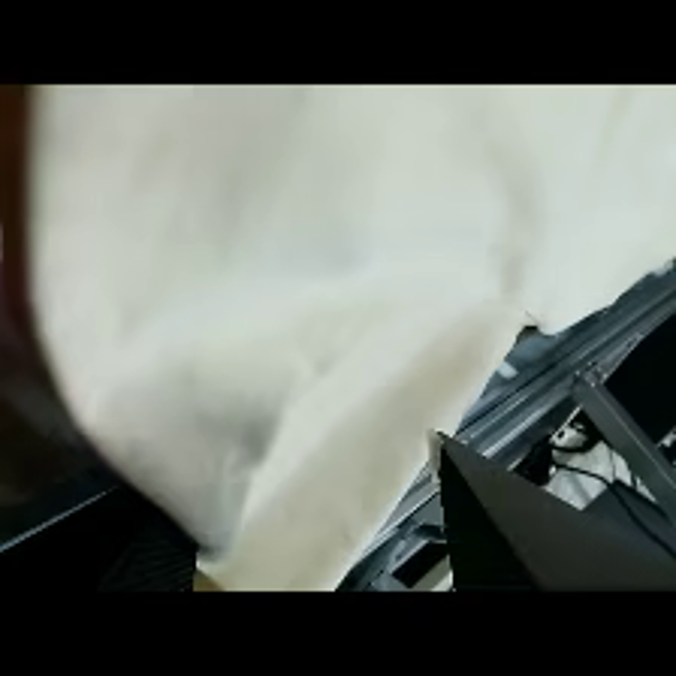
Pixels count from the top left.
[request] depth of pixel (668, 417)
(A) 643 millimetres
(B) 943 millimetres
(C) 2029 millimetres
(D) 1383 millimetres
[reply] (A) 643 millimetres
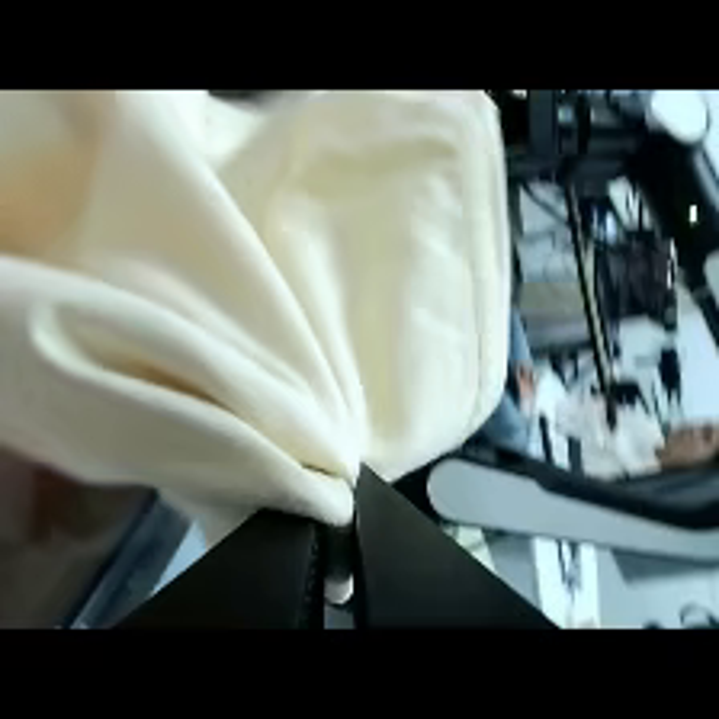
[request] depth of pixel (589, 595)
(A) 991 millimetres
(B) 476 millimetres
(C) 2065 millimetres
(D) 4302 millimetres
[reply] (C) 2065 millimetres
